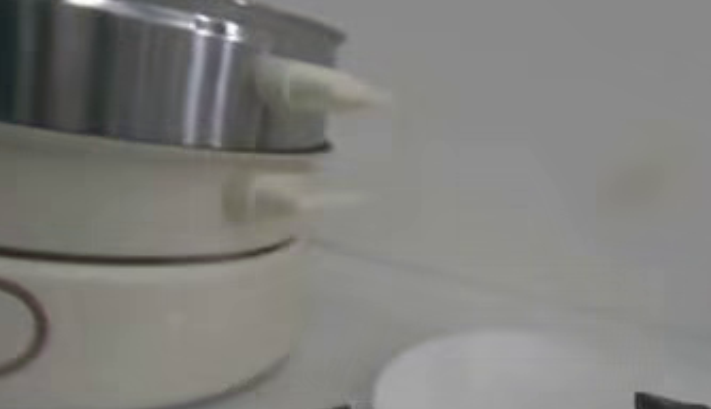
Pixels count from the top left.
What is the depth value of point (397,390), in m?
0.413

What is the depth value of point (533,228), in m?
0.730

What is the depth value of point (267,301), in m?
0.438

